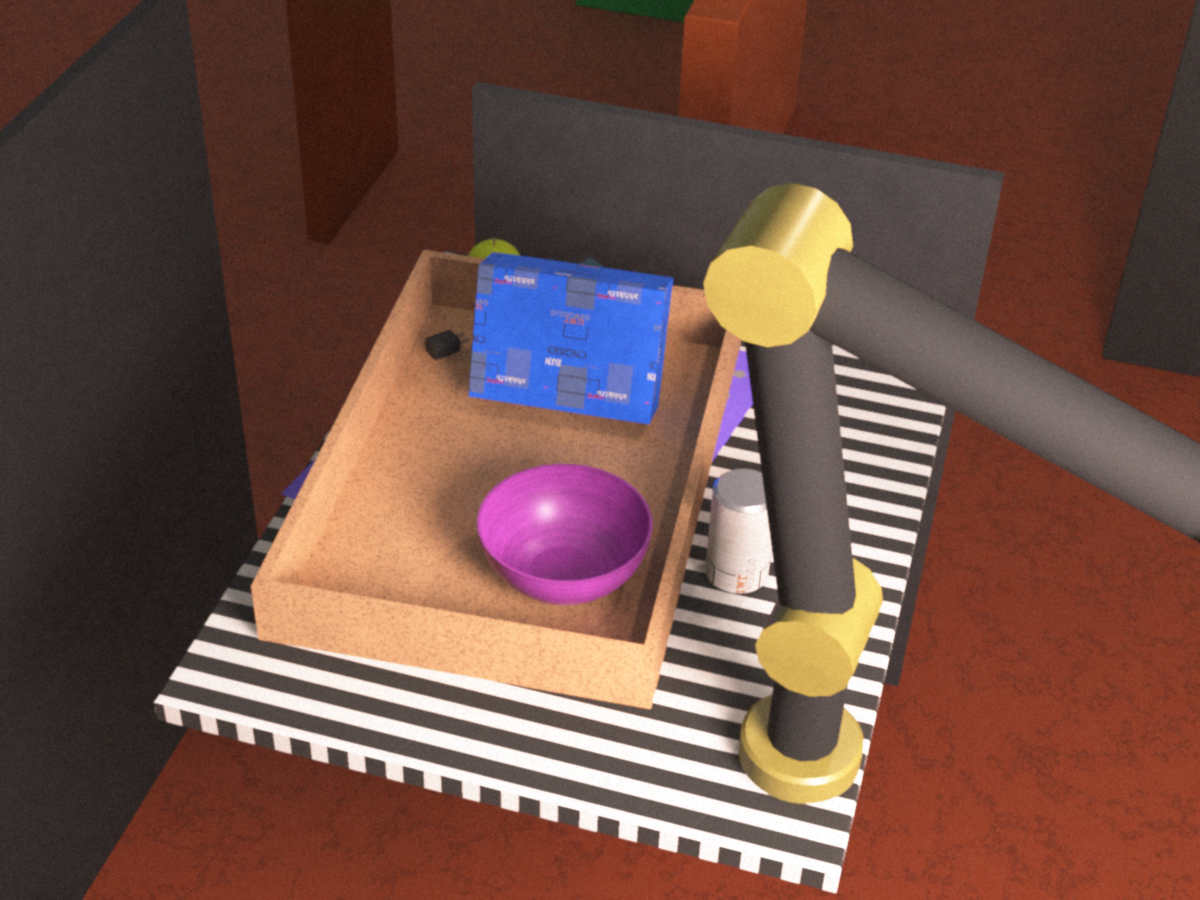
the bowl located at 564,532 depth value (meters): 1.88
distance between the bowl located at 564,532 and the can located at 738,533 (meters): 0.21
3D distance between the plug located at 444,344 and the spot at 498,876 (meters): 0.82
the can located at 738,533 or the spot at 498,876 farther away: spot at 498,876
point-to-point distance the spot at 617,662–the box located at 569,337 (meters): 0.45
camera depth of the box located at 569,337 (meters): 1.98
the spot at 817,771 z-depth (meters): 1.61
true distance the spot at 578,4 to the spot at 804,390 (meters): 3.33
